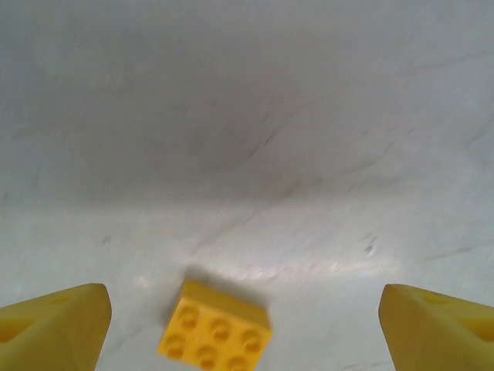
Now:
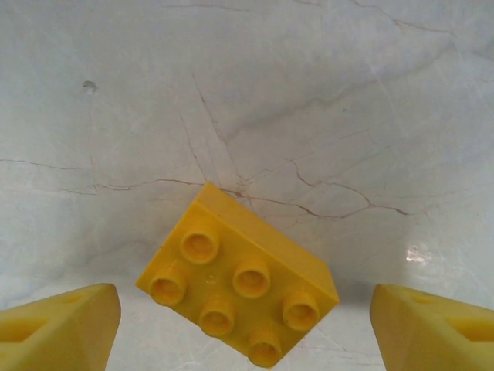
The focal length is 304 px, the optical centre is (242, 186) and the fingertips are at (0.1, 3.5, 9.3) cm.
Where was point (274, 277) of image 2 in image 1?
[233, 331]
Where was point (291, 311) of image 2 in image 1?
[246, 348]
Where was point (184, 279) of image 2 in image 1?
[185, 343]
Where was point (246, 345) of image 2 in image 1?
out of view
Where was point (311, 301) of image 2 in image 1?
[255, 341]
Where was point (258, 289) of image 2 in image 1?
[226, 340]
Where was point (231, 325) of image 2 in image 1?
[215, 363]
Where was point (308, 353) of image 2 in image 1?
out of view
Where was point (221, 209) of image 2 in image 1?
[199, 296]
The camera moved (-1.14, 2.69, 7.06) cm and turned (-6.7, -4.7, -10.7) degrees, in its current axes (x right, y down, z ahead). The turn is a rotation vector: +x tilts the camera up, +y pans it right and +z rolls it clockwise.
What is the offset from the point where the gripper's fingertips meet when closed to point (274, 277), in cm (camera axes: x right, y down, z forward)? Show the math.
In image 1: (233, 331)
Lens distortion: small
Corrected for the turn = (233, 331) rotated by (6.7, 4.7, 10.7) degrees = (235, 288)
Shift in x = 235 − 274 = -39 px
Pixels from centre = 235 − 242 = -7 px
Depth = (focal length × move right − pixels from centre × move ahead) ÷ shift = (304 × (-1.14) − (-7) × 7.06) ÷ (-39) = (-346.56 − (-49.42)) ÷ (-39) = -297.14 ÷ (-39) = 7.6 cm
Right of the camera = (x − centre x) × depth ÷ focal length = (274 − 242) × 7.6 ÷ 304 = 0.8 cm
Down from the camera = (y − centre y) × depth ÷ focal length = (277 − 186) × 7.6 ÷ 304 = 2.3 cm
Offset = (right, down, depth) − fingertips = (0.8, 2.3, 7.6) − (0.1, 3.5, 9.3) = (0.7, -1.2, -1.7) cm
Between the fingers? no
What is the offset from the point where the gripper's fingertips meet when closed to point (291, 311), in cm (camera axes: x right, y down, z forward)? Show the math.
In image 1: (246, 348)
Lens distortion: small
Corrected for the turn = (246, 348) rotated by (6.7, 4.7, 10.7) degrees = (245, 305)
Shift in x = 245 − 291 = -46 px
Pixels from centre = 245 − 242 = 3 px
Depth = (focal length × move right − pixels from centre × move ahead) ÷ shift = (304 × (-1.14) − 3 × 7.06) ÷ (-46) = (-346.56 − 21.18) ÷ (-46) = -367.74 ÷ (-46) = 8.0 cm
Right of the camera = (x − centre x) × depth ÷ focal length = (291 − 242) × 8.0 ÷ 304 = 1.3 cm
Down from the camera = (y − centre y) × depth ÷ focal length = (311 − 186) × 8.0 ÷ 304 = 3.3 cm
Offset = (right, down, depth) − fingertips = (1.3, 3.3, 8.0) − (0.1, 3.5, 9.3) = (1.2, -0.2, -1.3) cm
Between the fingers? yes
